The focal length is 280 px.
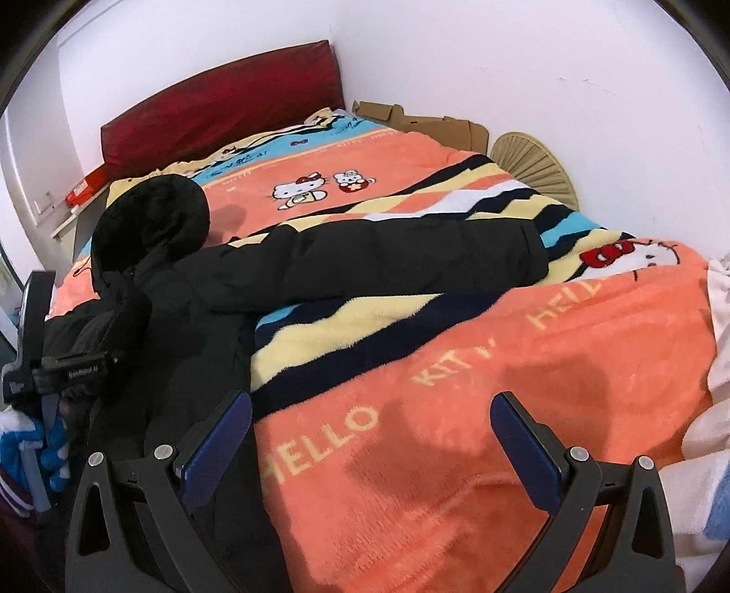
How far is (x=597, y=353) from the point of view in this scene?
17.3cm

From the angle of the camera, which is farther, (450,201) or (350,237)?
(450,201)

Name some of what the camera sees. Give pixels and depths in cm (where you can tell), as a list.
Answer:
- bed (501,384): 20.3 cm
- blue-and-white glove (53,445)

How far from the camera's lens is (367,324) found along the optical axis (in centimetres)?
26.8

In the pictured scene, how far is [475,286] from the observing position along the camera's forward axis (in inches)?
10.73

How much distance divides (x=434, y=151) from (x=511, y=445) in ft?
2.415

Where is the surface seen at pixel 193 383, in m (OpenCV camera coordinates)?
(-0.166, 0.068, 0.219)

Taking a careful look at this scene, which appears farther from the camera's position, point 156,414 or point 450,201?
point 450,201

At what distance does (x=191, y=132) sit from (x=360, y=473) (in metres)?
1.695

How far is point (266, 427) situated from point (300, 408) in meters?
0.034

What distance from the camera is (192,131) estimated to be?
3.470 feet

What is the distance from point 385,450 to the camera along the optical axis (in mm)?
181

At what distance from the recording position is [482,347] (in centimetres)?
24.1

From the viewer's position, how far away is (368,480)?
0.165 metres

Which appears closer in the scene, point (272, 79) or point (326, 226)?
point (326, 226)

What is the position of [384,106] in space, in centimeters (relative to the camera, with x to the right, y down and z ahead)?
(5.8, -86.3, 96.2)

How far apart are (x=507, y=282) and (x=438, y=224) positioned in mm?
134

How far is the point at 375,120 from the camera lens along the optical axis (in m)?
1.063
